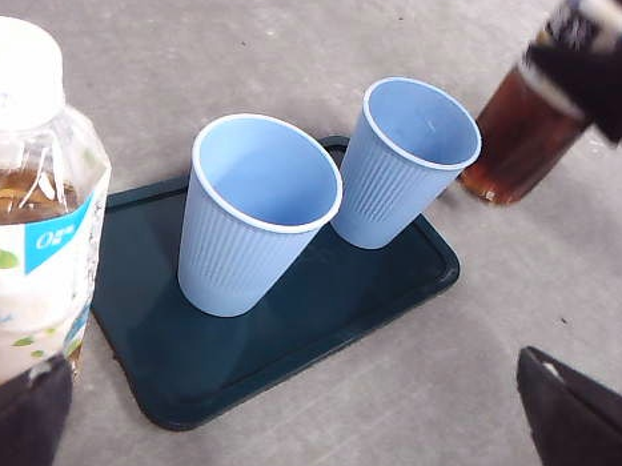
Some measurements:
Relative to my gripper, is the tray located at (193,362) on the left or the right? left
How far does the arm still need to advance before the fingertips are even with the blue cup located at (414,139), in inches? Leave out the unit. 13.0
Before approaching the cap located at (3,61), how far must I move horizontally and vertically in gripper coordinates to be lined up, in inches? left by 3.2, up by 2.1
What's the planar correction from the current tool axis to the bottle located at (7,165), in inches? left by 3.5, up by 0.9
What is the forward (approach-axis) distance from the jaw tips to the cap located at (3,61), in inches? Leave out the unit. 2.6
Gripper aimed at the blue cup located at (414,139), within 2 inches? nope
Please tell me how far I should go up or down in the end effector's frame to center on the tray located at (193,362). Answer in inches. down by 5.2
